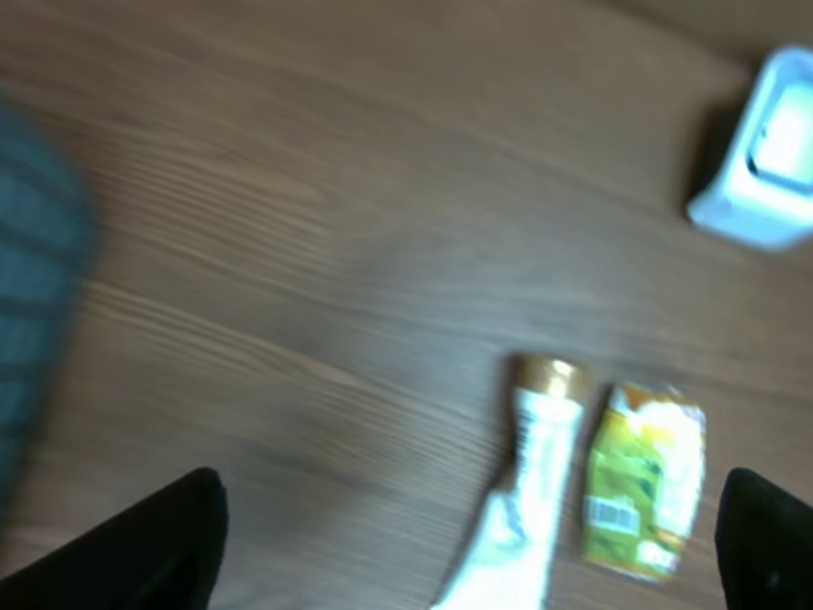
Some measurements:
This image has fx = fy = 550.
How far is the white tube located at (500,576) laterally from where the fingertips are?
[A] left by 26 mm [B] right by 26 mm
B

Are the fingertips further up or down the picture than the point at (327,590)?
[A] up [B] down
A

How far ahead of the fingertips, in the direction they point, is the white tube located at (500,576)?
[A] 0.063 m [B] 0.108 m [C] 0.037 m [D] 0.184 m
D

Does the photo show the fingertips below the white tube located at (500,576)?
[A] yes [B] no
B

